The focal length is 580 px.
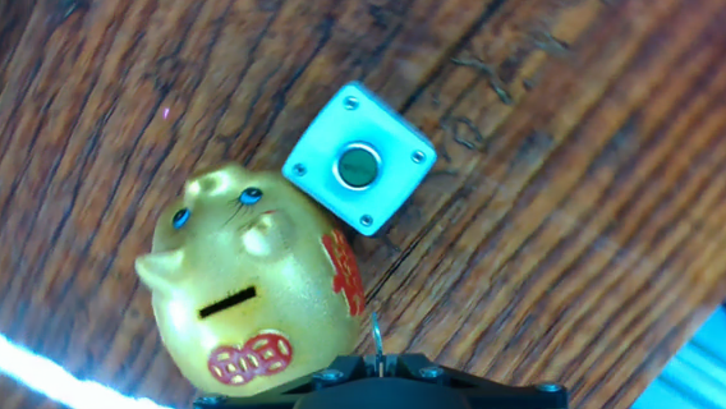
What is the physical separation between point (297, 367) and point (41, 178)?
0.253 metres

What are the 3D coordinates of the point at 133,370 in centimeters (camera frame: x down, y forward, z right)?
(13.6, 48.3, -18.9)

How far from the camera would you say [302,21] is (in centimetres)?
41.0

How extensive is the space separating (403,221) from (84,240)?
24.7cm

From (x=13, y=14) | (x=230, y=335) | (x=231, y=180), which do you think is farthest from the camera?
(x=13, y=14)

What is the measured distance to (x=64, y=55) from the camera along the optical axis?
422 millimetres

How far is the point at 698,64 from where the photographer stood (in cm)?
40.8

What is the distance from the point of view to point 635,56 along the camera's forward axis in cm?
40.8

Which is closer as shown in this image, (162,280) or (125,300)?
(162,280)

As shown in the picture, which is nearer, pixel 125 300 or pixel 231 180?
pixel 231 180

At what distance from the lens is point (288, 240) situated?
34.0cm

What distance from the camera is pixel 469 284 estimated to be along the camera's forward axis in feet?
1.495

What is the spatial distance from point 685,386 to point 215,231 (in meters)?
0.406

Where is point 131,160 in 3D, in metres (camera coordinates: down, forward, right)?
(-0.033, 0.439, -0.172)

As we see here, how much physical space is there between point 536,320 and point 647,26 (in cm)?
23.4

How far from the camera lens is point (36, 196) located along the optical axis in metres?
0.449

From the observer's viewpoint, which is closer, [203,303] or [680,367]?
[203,303]

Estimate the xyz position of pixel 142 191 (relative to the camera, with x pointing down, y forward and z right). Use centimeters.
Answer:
(-1.0, 44.4, -16.6)

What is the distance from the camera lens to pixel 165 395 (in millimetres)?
488

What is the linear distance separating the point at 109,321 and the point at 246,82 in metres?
0.223

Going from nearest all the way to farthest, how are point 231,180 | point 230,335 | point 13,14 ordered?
point 230,335
point 231,180
point 13,14

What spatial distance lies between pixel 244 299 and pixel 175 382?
0.199m

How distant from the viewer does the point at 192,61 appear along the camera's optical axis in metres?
0.419
